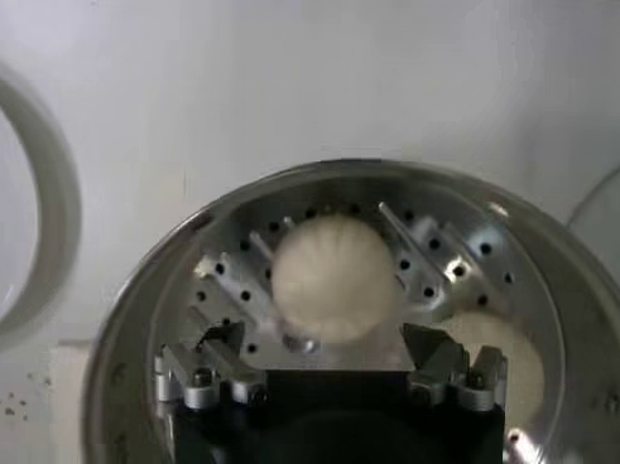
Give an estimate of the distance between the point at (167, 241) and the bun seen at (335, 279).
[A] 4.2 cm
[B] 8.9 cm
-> [B] 8.9 cm
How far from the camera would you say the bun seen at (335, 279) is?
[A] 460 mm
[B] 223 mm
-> [B] 223 mm
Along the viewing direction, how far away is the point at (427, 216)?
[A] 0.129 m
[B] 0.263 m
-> [B] 0.263 m
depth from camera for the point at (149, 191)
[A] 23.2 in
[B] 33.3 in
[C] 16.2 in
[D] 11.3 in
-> [C] 16.2 in
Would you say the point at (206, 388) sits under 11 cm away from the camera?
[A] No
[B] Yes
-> [A] No
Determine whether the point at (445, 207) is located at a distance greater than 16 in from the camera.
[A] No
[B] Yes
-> [A] No
